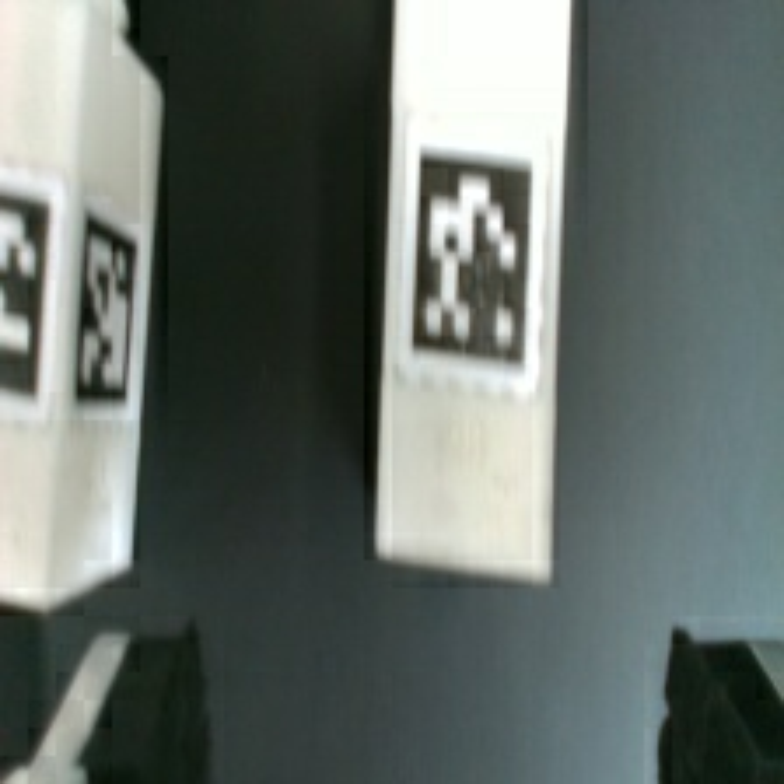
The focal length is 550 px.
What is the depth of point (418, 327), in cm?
9.8
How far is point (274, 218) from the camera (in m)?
0.128
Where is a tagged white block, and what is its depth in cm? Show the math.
Position in the image: (481, 92)
Endpoints: (385, 284), (556, 290)
Span in pixels = √((556 − 385)² + (290 − 284)²) = 171 px
True span ≈ 3.0 cm
Distance from the camera = focal length × true span / span in pixels = 550 × 3.0 / 171 = 9.6 cm
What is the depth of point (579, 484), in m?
0.126
